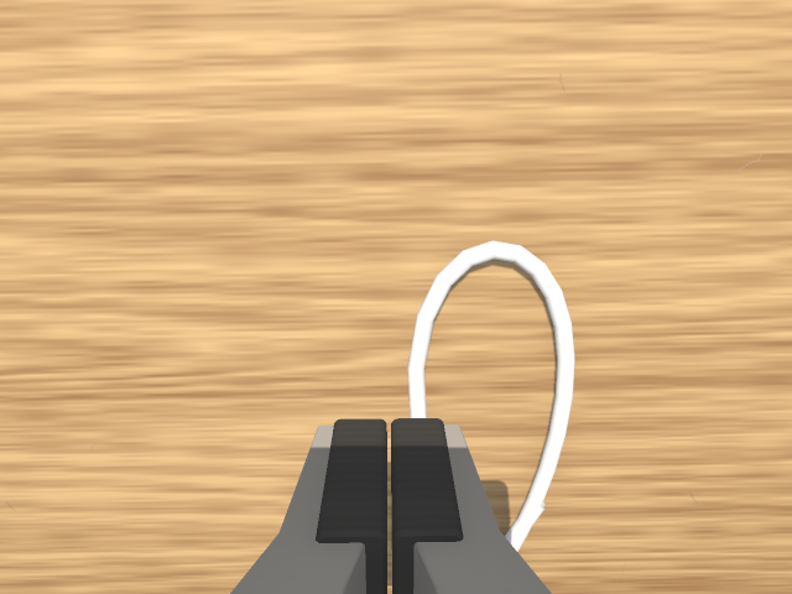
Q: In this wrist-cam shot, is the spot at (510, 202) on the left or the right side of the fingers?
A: right
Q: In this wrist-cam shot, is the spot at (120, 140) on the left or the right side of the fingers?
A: left
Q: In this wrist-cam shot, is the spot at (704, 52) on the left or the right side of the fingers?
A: right
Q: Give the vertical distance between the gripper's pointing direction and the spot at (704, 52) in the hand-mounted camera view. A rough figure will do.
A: 6 cm up
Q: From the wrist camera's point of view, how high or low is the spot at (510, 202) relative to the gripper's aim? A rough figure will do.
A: 3 cm up
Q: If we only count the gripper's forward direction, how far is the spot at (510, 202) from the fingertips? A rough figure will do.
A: 7 cm
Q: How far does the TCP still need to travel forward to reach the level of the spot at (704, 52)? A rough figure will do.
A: 7 cm
